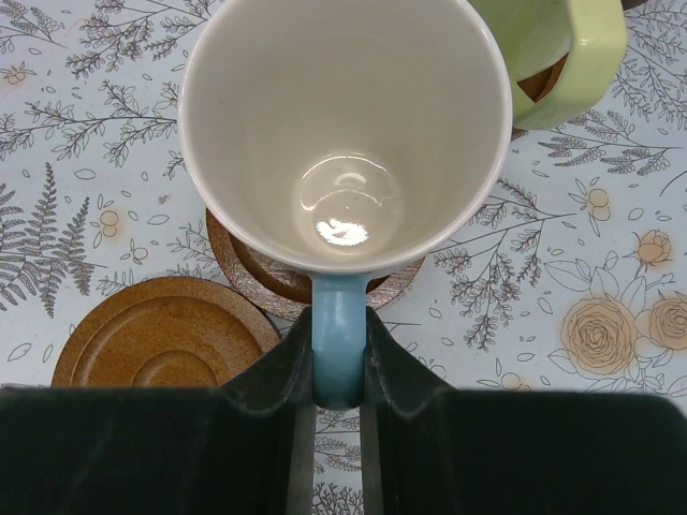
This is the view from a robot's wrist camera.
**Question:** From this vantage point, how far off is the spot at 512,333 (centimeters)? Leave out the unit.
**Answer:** 21.0

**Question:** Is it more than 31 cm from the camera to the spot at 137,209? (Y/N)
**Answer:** N

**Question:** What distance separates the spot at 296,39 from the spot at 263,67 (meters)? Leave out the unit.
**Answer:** 0.013

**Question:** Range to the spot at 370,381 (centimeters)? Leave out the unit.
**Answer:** 8.3

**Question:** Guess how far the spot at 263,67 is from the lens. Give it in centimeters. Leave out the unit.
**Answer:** 12.1

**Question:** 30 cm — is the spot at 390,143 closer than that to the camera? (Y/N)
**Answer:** Y

